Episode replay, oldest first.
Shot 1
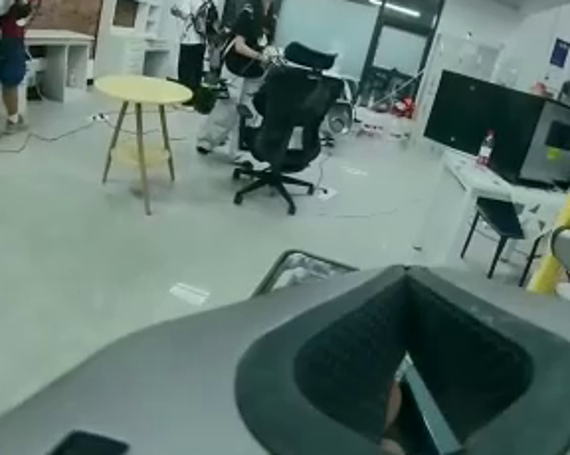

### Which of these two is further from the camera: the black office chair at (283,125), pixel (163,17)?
Looks like pixel (163,17).

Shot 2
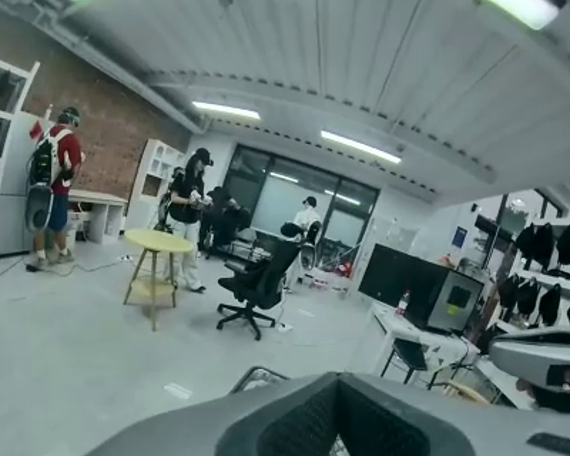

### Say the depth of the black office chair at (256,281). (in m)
Depth: 1.93 meters.

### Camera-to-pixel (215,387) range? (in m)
Maybe 1.19 meters.

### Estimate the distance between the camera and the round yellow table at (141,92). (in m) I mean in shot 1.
Somewhere near 1.65 meters.

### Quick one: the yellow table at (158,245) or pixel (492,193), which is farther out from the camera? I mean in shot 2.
Pixel (492,193) sits farther back.

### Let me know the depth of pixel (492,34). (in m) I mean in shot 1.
2.98 meters from the camera.

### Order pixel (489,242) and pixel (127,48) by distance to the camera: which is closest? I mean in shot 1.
The closer one is pixel (489,242).

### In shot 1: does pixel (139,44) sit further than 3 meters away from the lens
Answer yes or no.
yes

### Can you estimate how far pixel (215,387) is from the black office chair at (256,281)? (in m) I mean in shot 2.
They're about 0.94 meters apart.

